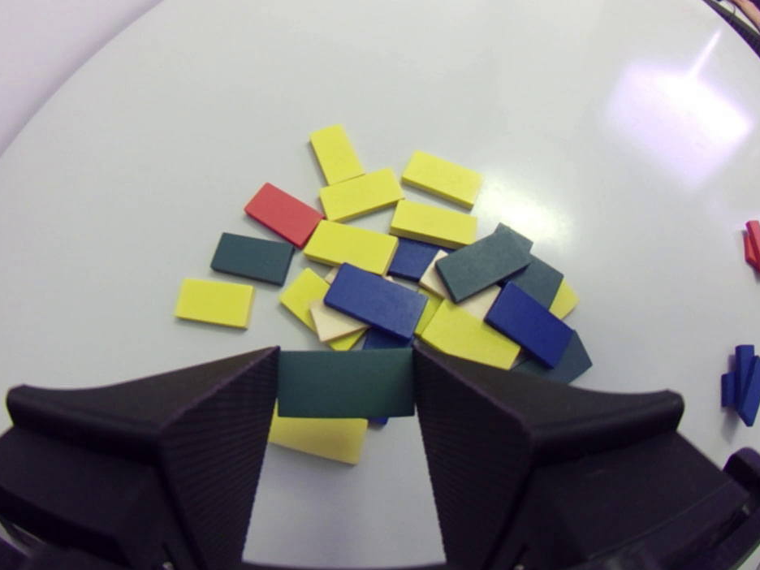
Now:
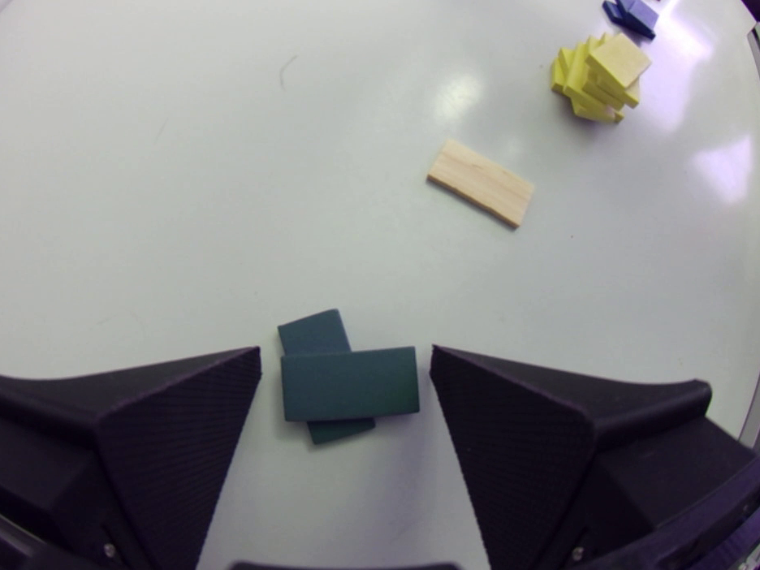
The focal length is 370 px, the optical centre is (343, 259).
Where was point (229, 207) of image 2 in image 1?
out of view
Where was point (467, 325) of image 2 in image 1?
out of view
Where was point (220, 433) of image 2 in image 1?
on the gripper
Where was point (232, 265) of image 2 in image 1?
out of view
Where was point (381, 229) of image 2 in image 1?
out of view
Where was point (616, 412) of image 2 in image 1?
on the gripper
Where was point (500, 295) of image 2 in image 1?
out of view
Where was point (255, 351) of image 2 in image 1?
on the gripper
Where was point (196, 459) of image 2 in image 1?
on the gripper
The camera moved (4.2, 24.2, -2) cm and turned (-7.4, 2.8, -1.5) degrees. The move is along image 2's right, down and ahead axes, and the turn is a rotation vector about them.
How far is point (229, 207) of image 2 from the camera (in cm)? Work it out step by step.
In image 1: out of view, so can't triangulate
Depth by eye ~ 13.8 cm
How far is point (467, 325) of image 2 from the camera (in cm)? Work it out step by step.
In image 1: out of view, so can't triangulate
Depth by eye ~ 12.1 cm
